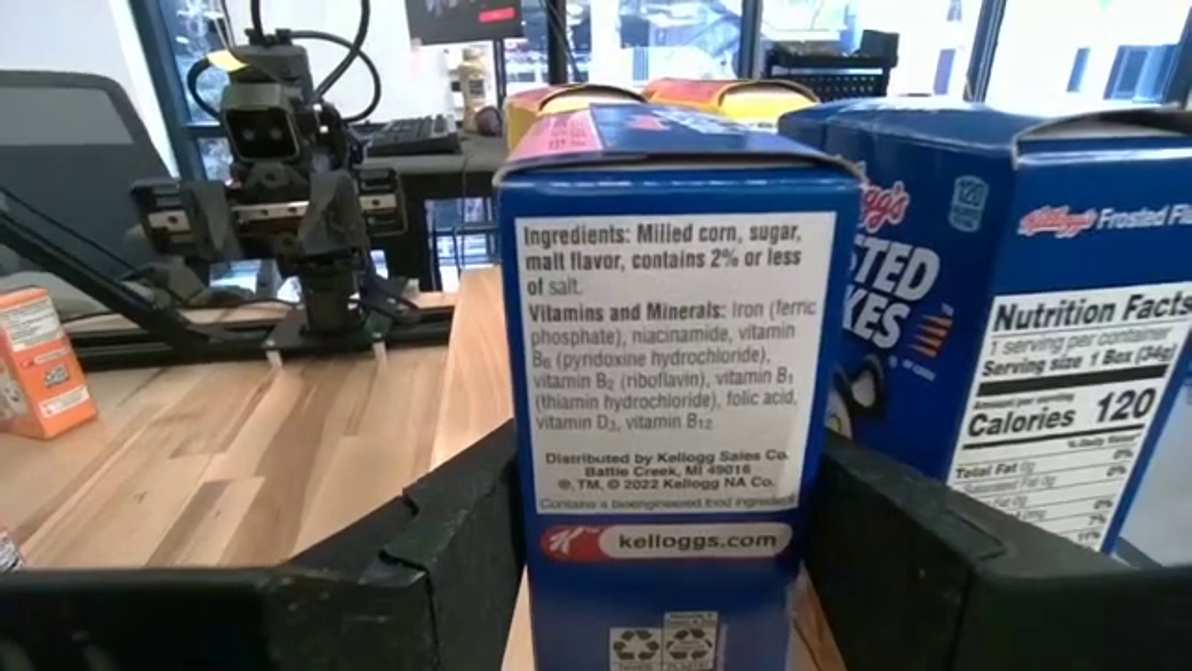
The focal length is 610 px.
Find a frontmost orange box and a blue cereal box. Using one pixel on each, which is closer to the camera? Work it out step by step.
Frontmost orange box: at (47, 403), depth ≈ 49.6 cm
Blue cereal box: at (680, 215), depth ≈ 6.7 cm
Depths: 6.7 < 49.6
Closer to the camera: blue cereal box
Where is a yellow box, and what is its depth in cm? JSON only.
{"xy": [751, 101], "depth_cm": 20.0}
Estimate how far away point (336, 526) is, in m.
0.408
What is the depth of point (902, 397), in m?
0.105
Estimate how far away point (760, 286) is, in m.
0.071
